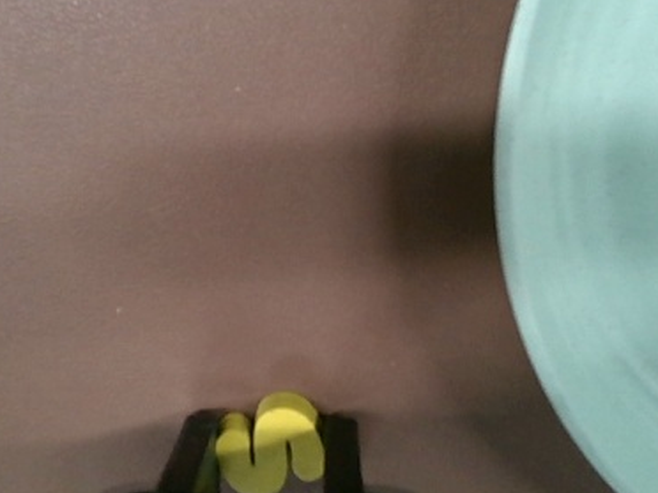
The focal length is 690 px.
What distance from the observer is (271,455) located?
155 millimetres

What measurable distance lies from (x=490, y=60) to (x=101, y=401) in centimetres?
11.5

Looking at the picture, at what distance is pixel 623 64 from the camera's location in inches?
5.18

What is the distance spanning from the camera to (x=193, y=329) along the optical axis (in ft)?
0.506

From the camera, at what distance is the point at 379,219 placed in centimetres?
14.8

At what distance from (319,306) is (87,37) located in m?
0.075

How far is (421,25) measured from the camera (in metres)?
0.138

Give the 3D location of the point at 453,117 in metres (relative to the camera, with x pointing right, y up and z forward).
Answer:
(0.026, 0.027, 0.142)

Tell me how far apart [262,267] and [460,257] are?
1.71 inches

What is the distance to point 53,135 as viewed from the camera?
14.3cm

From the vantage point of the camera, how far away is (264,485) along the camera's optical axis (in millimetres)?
156

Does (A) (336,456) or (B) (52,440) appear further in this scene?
(B) (52,440)

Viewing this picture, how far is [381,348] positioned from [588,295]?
4.6 centimetres

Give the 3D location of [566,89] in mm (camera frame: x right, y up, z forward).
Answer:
(45, 30, 128)

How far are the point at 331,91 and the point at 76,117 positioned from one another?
0.177 feet

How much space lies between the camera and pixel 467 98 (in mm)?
141

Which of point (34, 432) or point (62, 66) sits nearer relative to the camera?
point (62, 66)

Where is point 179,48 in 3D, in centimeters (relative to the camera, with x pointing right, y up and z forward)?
(-3.1, 4.1, 13.9)

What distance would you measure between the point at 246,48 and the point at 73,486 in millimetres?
110

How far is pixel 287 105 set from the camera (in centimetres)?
14.2
